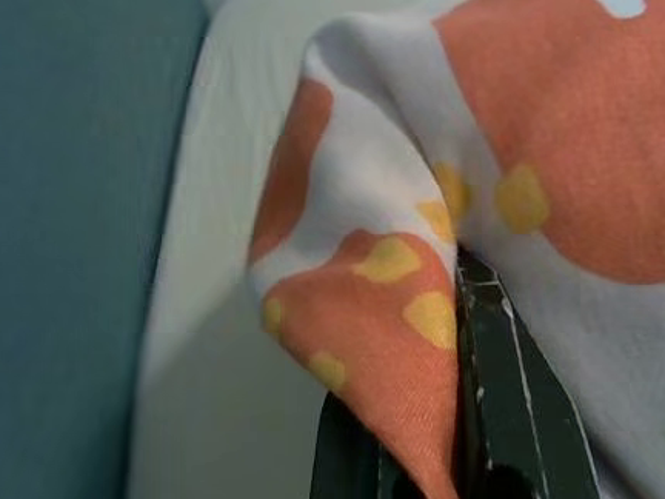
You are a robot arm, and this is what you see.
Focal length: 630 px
need distance the spot at 641,416 to the spot at 631,404
Use millimetres. Just the number. Answer: 2
Where along the depth axis is the spot at 641,416, counting from the camera (millimetres)? Just the number. Answer: 77
Tell me how far it is between the spot at 558,234 and the spot at 384,103. Use millimetres. Just the number. Answer: 41
Find the depth of the spot at 414,48. Use millimetres. Just the number. Answer: 110
How far does the camera sit from the spot at 293,239 (millimetres)? Just the number. Answer: 106
For this photo, is the spot at 631,404 or the spot at 384,103 closer to the camera? Answer: spot at 631,404
